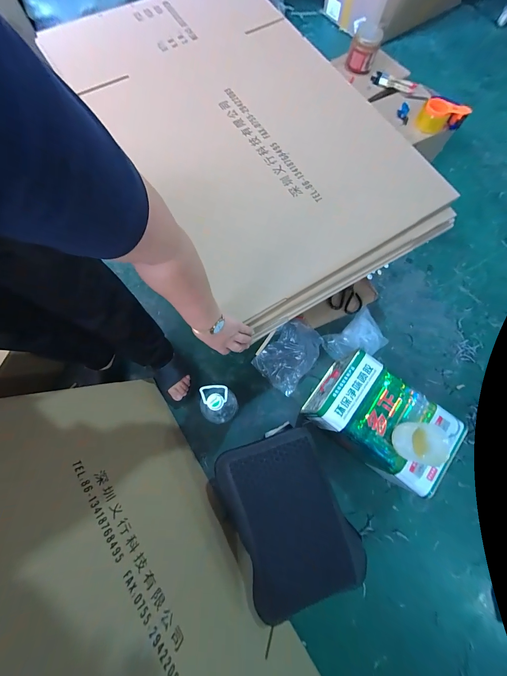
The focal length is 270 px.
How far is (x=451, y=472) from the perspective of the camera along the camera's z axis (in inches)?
35.64

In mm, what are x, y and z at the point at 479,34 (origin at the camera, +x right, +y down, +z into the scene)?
(1163, -1560, 1364)

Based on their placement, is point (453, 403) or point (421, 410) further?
point (453, 403)

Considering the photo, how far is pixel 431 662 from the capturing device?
784 mm

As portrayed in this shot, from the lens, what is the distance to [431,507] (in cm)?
86.9

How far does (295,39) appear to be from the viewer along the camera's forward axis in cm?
81.6

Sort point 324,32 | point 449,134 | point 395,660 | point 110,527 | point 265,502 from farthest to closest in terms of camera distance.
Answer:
point 324,32 → point 449,134 → point 395,660 → point 265,502 → point 110,527

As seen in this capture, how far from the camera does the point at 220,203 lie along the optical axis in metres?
0.687

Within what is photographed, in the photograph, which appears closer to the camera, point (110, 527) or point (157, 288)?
point (157, 288)

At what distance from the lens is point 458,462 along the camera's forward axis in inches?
35.64

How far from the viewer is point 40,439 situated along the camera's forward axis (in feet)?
1.707

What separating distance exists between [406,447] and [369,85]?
52.25 inches

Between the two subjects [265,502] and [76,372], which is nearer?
[265,502]

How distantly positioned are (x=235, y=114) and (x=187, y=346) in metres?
0.742

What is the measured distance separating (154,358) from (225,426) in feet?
1.092

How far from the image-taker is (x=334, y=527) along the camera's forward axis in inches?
25.68

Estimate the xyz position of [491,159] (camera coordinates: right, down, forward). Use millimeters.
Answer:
(1065, -800, 1187)

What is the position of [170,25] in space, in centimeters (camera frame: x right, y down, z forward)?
(-26.2, -98.3, 83.5)

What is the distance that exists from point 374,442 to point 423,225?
56.1 centimetres

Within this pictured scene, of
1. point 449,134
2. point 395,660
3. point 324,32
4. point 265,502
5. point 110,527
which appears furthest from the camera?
point 324,32

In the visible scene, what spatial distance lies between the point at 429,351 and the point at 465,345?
5.82 inches

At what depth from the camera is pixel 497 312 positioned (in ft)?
3.382

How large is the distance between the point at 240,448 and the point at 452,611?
0.825 m
